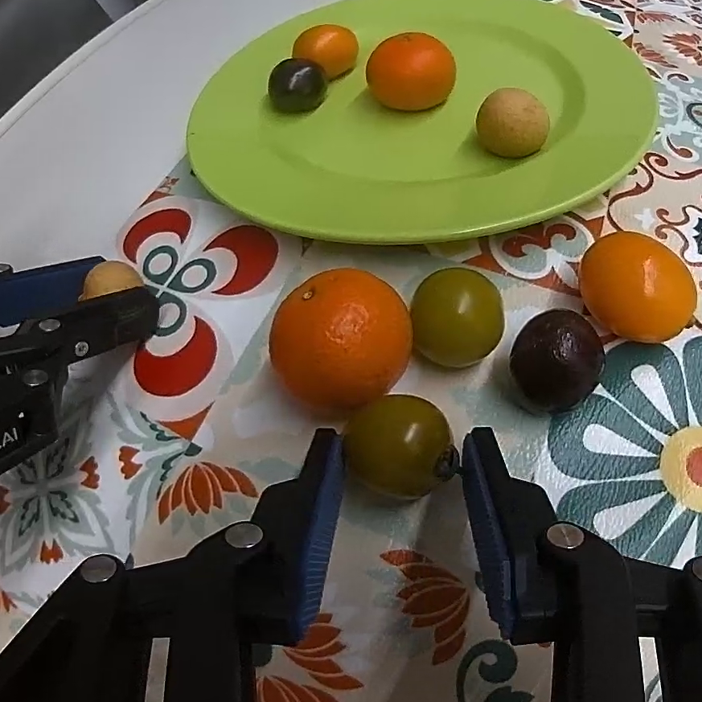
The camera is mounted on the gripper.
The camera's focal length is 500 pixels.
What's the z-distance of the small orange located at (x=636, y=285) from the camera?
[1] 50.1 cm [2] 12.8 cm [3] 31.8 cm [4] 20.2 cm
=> [2] 12.8 cm
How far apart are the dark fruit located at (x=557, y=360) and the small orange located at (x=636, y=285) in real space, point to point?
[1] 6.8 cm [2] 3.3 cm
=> [2] 3.3 cm
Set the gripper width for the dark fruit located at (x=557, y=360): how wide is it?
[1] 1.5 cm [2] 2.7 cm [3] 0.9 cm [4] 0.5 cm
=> [2] 2.7 cm
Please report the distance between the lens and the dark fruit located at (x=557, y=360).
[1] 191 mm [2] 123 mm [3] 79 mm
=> [2] 123 mm
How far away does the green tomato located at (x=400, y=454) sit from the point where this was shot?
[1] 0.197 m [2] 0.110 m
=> [2] 0.110 m
